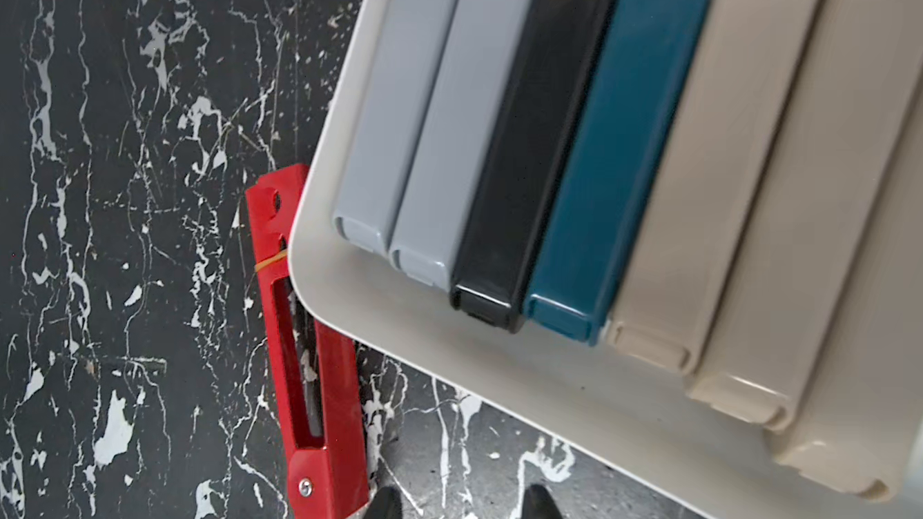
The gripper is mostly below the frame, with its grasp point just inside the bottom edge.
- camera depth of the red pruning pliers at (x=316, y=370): 20.4 centimetres
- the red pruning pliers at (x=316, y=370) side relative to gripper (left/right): Left
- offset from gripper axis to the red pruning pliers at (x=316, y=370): Left by 6.7 centimetres / down by 5.0 centimetres
